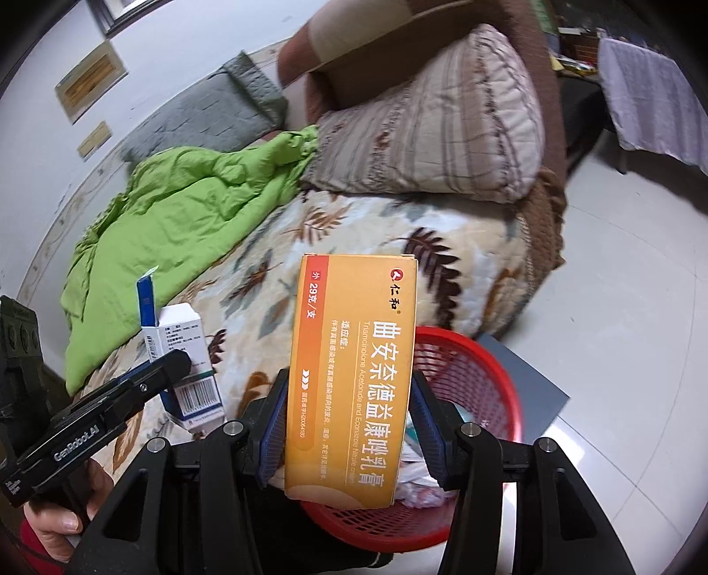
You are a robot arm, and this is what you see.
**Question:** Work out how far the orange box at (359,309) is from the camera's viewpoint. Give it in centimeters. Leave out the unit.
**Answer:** 10

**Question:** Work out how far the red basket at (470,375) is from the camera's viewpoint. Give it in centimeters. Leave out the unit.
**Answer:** 24

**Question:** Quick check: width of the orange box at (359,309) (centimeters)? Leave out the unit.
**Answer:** 5

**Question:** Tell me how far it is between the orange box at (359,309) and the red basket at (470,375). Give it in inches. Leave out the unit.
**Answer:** 8

